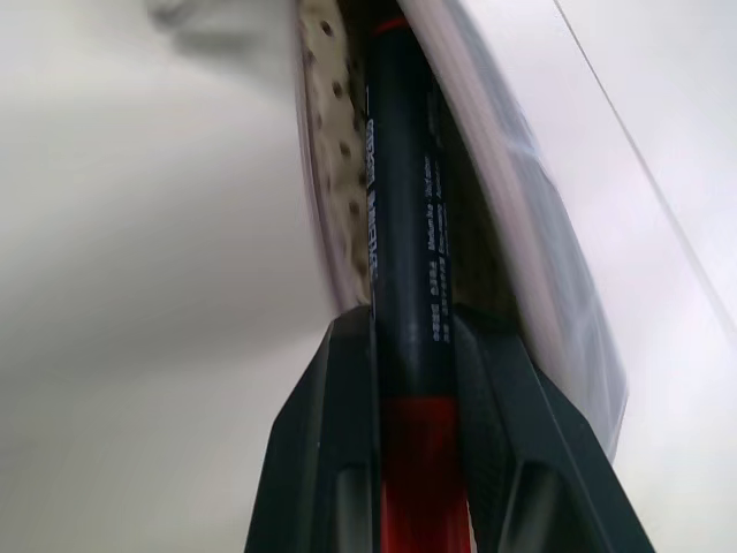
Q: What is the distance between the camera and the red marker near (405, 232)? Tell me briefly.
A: Approximately 0.092 m.
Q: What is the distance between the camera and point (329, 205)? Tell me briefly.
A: Approximately 0.110 m.
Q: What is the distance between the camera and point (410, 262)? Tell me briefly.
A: Approximately 0.090 m.
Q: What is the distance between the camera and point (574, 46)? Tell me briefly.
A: Approximately 0.276 m.
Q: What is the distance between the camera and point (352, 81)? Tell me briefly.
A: Approximately 0.110 m.
